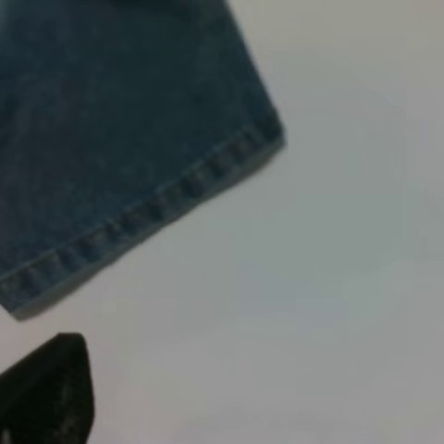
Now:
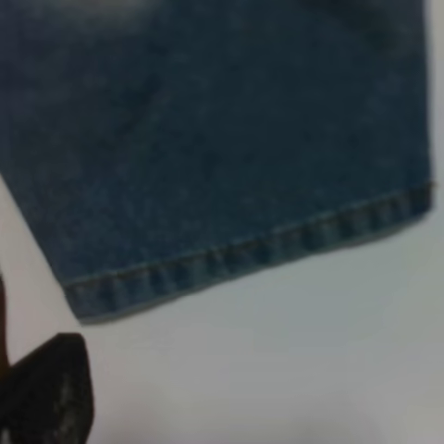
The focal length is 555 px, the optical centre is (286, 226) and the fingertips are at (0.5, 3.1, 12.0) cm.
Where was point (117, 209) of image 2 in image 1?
[17, 208]
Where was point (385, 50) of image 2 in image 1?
[194, 21]
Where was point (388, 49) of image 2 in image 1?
[196, 20]
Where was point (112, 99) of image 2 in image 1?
out of view
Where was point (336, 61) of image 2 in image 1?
[157, 40]
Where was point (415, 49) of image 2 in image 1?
[219, 14]
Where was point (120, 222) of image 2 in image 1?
[23, 218]
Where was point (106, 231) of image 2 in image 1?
[12, 231]
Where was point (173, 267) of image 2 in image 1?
[78, 245]
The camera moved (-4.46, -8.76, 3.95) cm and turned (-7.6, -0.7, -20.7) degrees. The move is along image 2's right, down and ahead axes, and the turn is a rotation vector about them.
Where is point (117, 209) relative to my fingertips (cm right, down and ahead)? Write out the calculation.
In image 1: (17, 208)
Lens distortion: small
With the camera's turn undone = (17, 208) rotated by (7.6, 0.7, 20.7) degrees = (56, 40)
Disparity in y = 40 - 209 = -169 px
Pixels from centre = 40 - 226 = -186 px
Depth = (focal length * move down - pixels from centre * move ahead) / disparity = (555 * (-8.76) - (-186) * 3.95) / (-169) = (-4861.8 - (-734.7)) / (-169) = -4127.1 / (-169) = 24.4 cm
Right of the camera = (x - centre x) * depth / focal length = (117 - 286) * 24.4 / 555 = -7.4 cm
Down from the camera = (y - centre y) * depth / focal length = (209 - 226) * 24.4 / 555 = -0.7 cm
From the fingertips = (right, down, depth) - fingertips = (-7.4, -0.7, 24.4) - (0.5, 3.1, 12.0) = (-7.9, -3.8, 12.4) cm
Is that point where the fingertips would close? no
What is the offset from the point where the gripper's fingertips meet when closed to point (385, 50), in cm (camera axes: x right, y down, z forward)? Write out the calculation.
In image 1: (194, 21)
Lens distortion: small
With the camera's turn undone = (194, 21) rotated by (7.6, 0.7, 20.7) degrees = (292, -86)
Disparity in y = -86 - 50 = -136 px
Pixels from centre = -86 - 226 = -312 px
Depth = (focal length * move down - pixels from centre * move ahead) / disparity = (555 * (-8.76) - (-312) * 3.95) / (-136) = (-4861.8 - (-1232.4)) / (-136) = -3629.4 / (-136) = 26.7 cm
Right of the camera = (x - centre x) * depth / focal length = (385 - 286) * 26.7 / 555 = 4.8 cm
Down from the camera = (y - centre y) * depth / focal length = (50 - 226) * 26.7 / 555 = -8.5 cm
From the fingertips = (right, down, depth) - fingertips = (4.8, -8.5, 26.7) - (0.5, 3.1, 12.0) = (4.3, -11.6, 14.7) cm
Is that point where the fingertips would close? no
